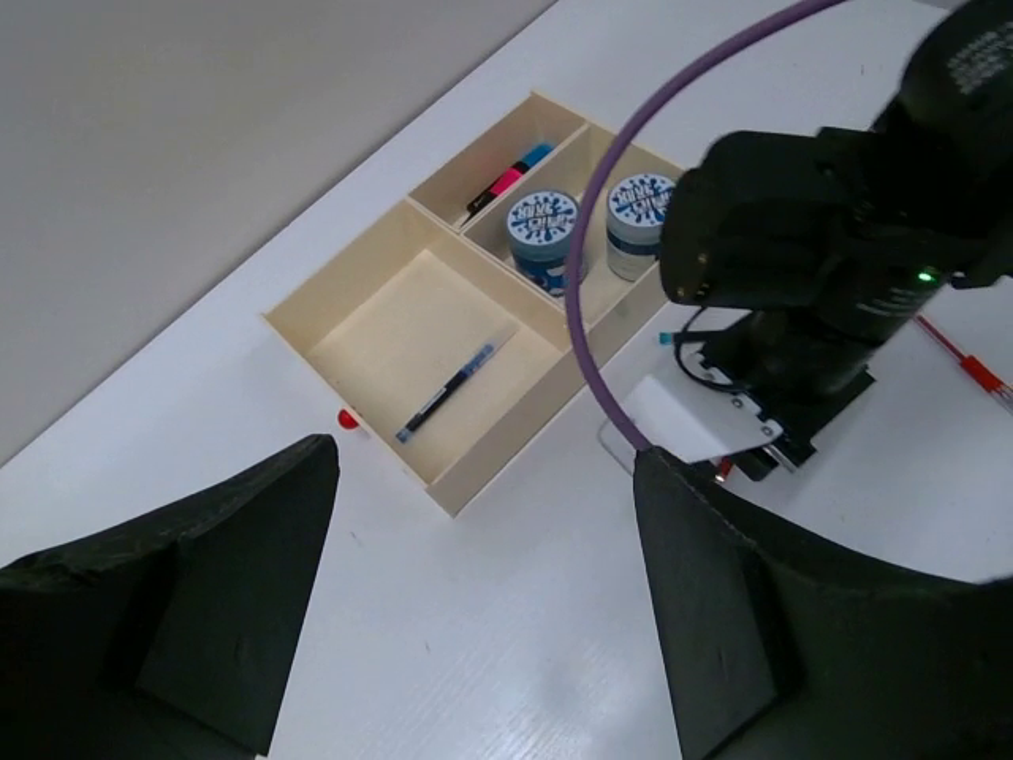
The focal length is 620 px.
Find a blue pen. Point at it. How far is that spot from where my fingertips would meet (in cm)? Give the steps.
Where the fingertips would meet: pixel (481, 455), depth ≈ 14.9 cm
Blue pen: pixel (491, 347), depth ≈ 54.3 cm
Ahead = object depth - fingertip depth = 54.3 - 14.9 = 39.4 cm
Right of the fingertips ≈ -0.7 cm
Down from the fingertips ≈ -5.0 cm
Distance = √(ahead² + right² + down²) = √(39.4² + (-0.7)² + (-5.0)²) = 39.7 cm
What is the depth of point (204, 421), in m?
0.566
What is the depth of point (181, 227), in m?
0.583
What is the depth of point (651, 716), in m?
0.397
